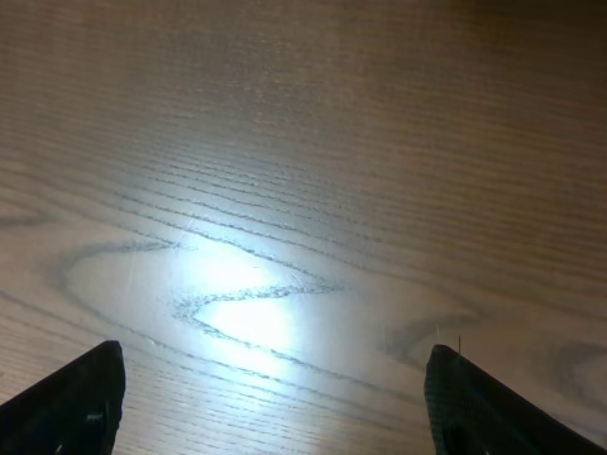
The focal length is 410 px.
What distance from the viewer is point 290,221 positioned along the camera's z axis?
247mm

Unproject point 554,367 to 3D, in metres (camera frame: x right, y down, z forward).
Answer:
(0.154, 0.086, 0.262)

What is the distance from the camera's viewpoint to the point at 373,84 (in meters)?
0.222

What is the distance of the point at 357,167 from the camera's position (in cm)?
23.5

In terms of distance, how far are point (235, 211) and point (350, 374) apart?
13.2cm

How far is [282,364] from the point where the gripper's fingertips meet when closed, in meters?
0.191

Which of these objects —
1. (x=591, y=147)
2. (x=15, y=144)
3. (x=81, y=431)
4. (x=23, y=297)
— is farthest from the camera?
(x=23, y=297)

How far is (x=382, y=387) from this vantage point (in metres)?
0.276

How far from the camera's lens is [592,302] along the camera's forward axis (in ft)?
0.814

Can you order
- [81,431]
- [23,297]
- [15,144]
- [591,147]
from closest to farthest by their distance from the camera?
[81,431] < [591,147] < [15,144] < [23,297]

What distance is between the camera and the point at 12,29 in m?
0.226

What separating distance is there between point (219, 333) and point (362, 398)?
0.106 m

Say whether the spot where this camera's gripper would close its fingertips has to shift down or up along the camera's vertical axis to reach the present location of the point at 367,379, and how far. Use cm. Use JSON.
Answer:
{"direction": "down", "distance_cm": 6.7}

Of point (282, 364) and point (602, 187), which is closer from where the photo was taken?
point (602, 187)

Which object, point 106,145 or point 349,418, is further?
point 349,418

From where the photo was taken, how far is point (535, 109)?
0.220 meters

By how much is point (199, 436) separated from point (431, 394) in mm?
260

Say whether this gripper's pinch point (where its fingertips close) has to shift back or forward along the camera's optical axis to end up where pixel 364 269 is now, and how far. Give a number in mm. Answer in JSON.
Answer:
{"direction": "forward", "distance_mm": 158}

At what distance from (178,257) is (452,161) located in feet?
0.568

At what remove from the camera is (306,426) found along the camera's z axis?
0.290 meters

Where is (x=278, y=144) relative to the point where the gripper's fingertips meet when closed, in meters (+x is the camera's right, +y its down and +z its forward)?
(-0.008, -0.082, 0.140)

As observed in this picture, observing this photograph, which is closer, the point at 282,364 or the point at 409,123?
the point at 409,123

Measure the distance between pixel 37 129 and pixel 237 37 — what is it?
13.8 centimetres

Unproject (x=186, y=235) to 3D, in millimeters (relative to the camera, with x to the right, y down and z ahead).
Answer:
(-74, 5, 255)

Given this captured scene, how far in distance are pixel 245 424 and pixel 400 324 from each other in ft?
0.441

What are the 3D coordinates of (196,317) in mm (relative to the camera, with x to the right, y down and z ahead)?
(-72, 61, 271)

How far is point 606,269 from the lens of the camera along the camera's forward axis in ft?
0.793
